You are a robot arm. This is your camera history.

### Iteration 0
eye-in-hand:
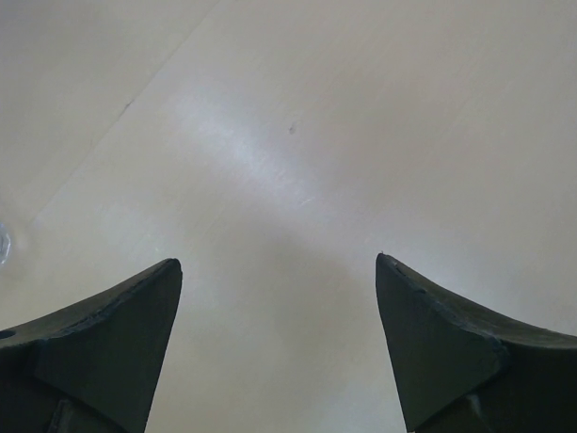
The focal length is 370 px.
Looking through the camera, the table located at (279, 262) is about 30.5cm away.
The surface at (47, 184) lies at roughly 34.9cm from the camera.

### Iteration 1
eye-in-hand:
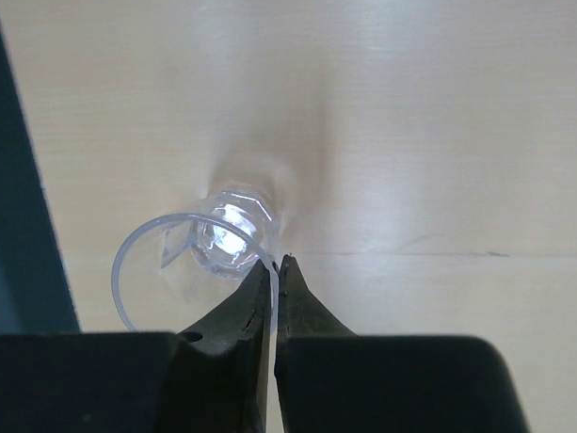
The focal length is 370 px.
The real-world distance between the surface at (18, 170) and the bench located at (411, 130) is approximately 22.1cm.
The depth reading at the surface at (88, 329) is 25.3cm.
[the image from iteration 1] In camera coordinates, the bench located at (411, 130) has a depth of 18.4cm.
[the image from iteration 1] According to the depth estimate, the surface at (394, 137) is 18.7cm from the camera.
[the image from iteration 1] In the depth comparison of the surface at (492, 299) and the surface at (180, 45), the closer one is the surface at (180, 45).
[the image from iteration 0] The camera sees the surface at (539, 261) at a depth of 27.4cm.
